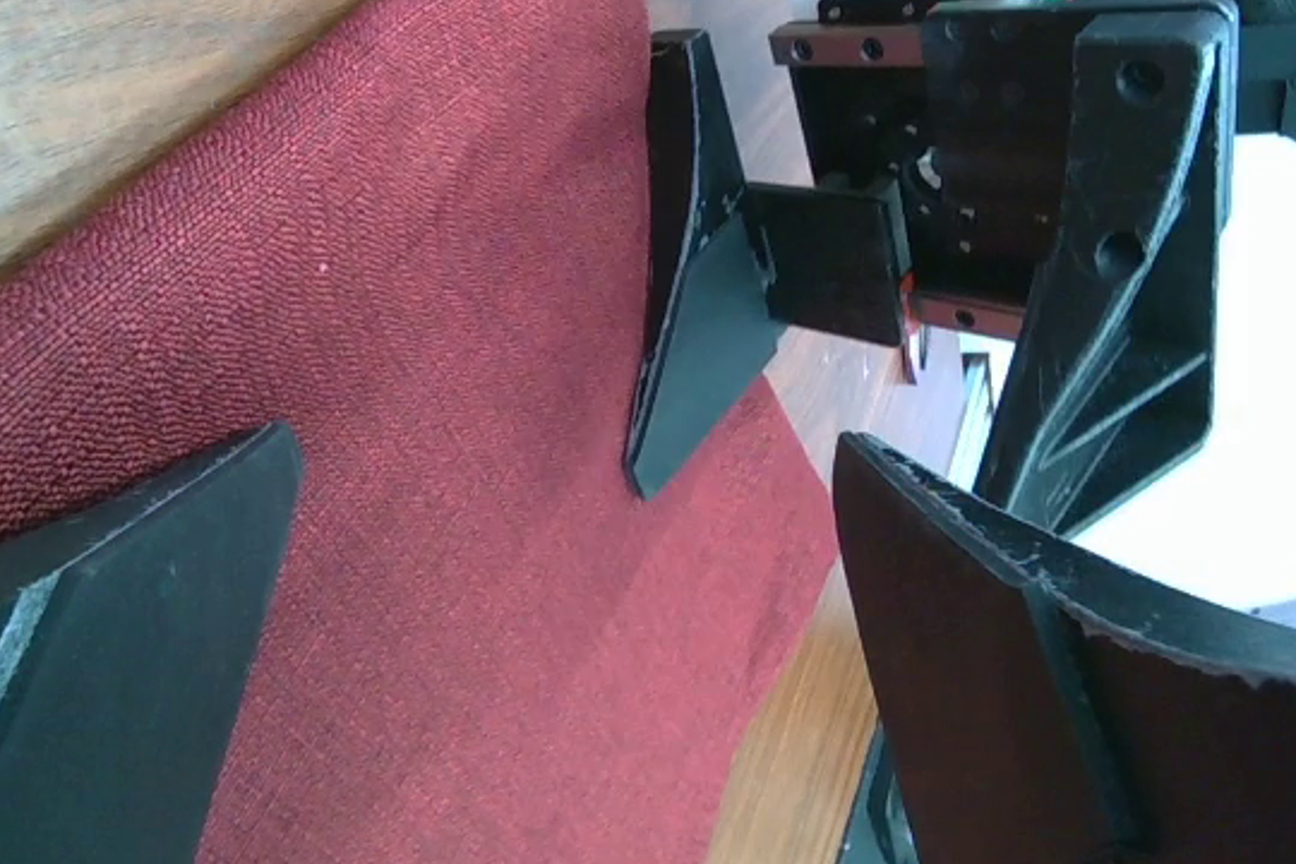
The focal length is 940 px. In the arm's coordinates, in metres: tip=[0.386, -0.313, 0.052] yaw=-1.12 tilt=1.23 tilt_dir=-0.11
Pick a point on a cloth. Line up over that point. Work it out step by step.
Cloth: pixel (517, 663)
Spot straight below the gripper: (375, 442)
Error right in the picture ≈ 0.046 m
Error up in the picture ≈ -0.051 m
Picture right, in the arm's axes = (cos(yaw), sin(yaw)) = (cos(-1.12), sin(-1.12)) = (0.436, -0.900)
Picture up, in the arm's axes = (-sin(yaw), cos(yaw)) = (0.900, 0.436)
Move = error right × picture right + error up × picture up = 0.046 × (0.436, -0.900) + (-0.051) × (0.900, 0.436) = (-0.026, -0.064) m
New position = tip + move = (0.386, -0.313) + (-0.026, -0.064) = (0.360, -0.377) m
Distance to move = √((-0.026)² + (-0.064)²) = 0.069 m
Lined up already (within 0.02 m)? 0.069 ≥ 0.02, so no
